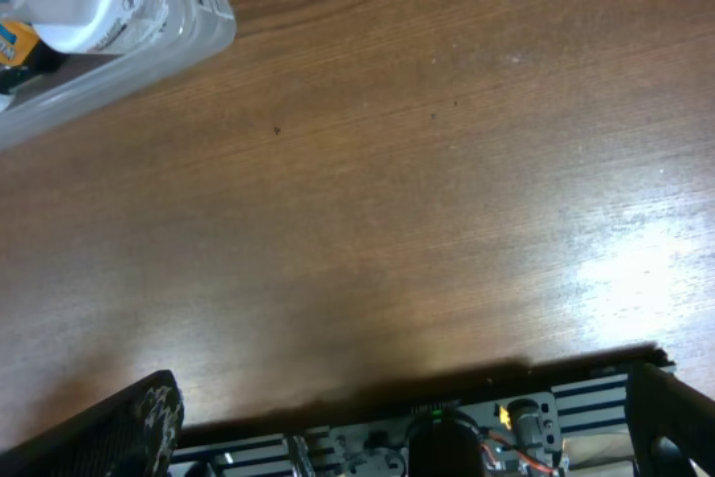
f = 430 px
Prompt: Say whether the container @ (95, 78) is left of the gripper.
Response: yes

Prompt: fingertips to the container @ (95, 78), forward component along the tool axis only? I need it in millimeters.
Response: Around 258 millimeters forward.

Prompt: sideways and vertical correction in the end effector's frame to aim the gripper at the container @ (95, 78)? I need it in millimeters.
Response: It's 214 millimeters left and 47 millimeters up in the gripper's frame.

